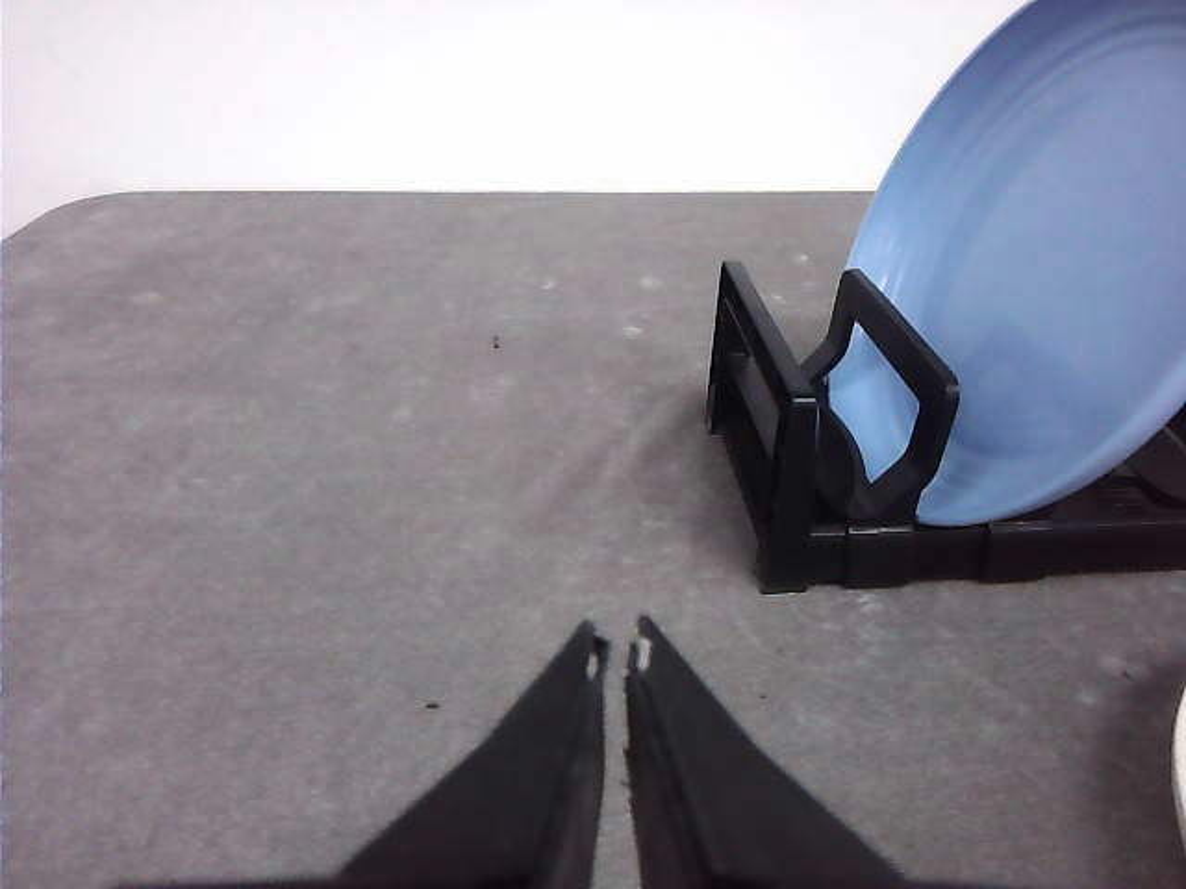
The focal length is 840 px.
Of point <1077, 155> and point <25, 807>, point <25, 807> is lower.
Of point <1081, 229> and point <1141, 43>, point <1141, 43> is higher.
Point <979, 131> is 0.13 metres above the work surface.
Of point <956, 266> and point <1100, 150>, point <1100, 150> is higher.
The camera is 0.21 metres above the work surface.
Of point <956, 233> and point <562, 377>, point <562, 377> is lower.
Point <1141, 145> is 0.14 metres above the work surface.
